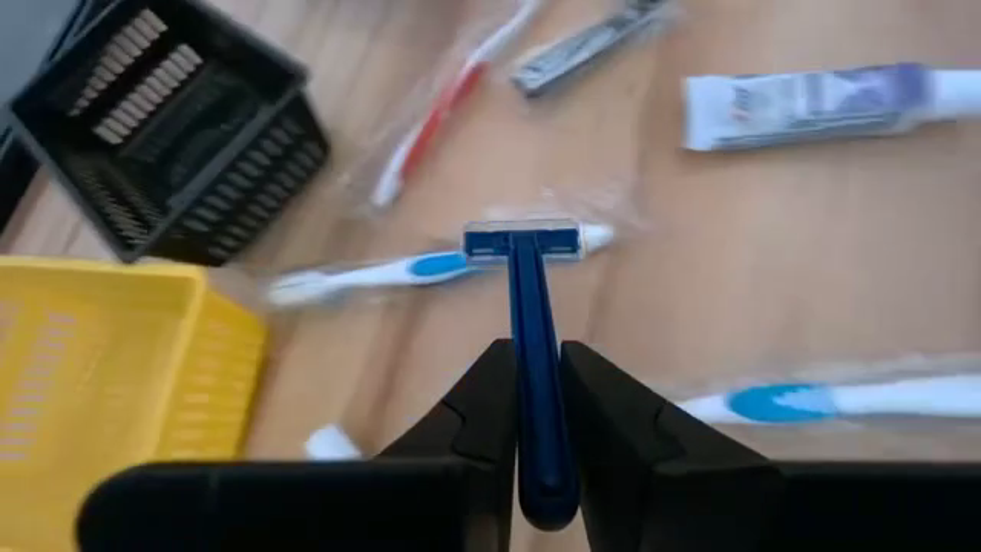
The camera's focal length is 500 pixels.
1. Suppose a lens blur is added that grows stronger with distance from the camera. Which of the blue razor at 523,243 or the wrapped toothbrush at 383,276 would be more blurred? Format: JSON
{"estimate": "the wrapped toothbrush"}
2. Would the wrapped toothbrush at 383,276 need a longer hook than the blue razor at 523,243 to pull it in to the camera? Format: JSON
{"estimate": "yes"}
